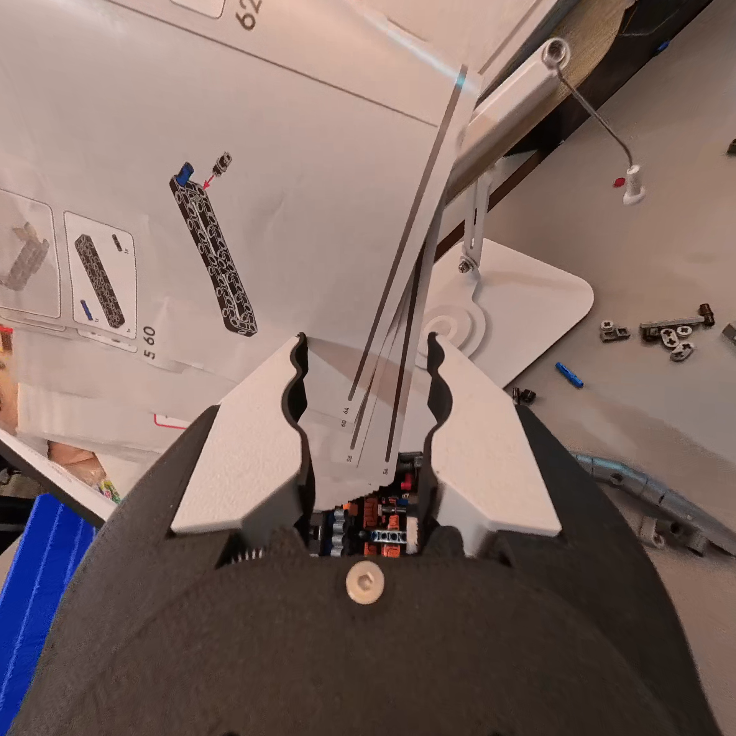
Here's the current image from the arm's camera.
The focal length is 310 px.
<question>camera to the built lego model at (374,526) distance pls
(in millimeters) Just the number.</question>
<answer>234</answer>
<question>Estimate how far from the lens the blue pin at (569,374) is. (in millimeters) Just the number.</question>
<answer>238</answer>
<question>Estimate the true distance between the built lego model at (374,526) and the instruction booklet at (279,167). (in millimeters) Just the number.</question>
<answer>232</answer>
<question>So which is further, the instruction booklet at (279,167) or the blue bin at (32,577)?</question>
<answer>blue bin</answer>
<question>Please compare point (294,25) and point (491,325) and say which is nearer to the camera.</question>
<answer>point (294,25)</answer>
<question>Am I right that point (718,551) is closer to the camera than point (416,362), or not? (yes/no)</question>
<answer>Yes</answer>
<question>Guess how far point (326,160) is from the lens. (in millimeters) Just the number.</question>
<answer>116</answer>
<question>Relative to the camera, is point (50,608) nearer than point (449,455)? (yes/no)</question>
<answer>No</answer>
